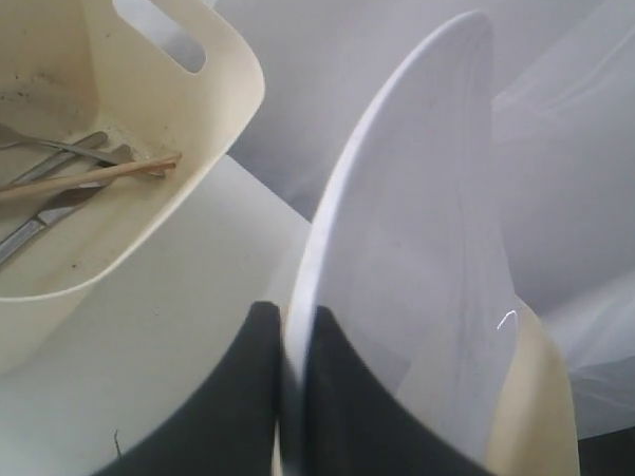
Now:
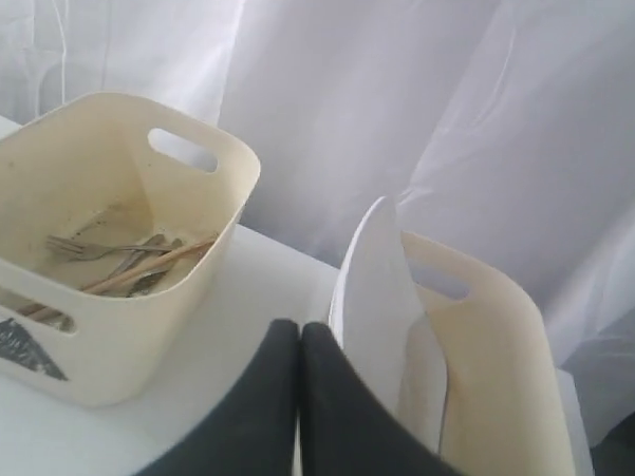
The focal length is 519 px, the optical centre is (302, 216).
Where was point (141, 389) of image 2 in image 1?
[25, 356]
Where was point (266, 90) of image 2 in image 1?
out of view
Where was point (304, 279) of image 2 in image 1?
[276, 234]
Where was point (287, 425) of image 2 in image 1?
on the gripper
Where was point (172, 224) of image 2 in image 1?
[123, 123]
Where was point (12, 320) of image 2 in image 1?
out of view
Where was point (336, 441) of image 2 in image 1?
on the gripper
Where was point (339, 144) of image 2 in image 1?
[368, 77]
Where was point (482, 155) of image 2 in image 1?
[542, 147]
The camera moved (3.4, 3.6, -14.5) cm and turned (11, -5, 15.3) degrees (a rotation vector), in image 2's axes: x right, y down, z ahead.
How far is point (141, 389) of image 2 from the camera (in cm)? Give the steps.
Same point in image 1: (25, 356)
Lens distortion: small
With the camera's turn undone = (25, 356) rotated by (-11, 5, -15.3) degrees = (121, 529)
Parallax in y = 529 - 389 = 140 px
Pixels from centre = 529 - 216 = 313 px
Depth = (focal length * move down - pixels from centre * move ahead) / parallax = (519 * 3.6 - 313 * (-14.5)) / 140 = (1868.4 - (-4538.5)) / 140 = 6406.9 / 140 = 45.8 cm
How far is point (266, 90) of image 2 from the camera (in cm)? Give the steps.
Same point in image 1: out of view, so can't triangulate
Depth by eye: about 61.5 cm
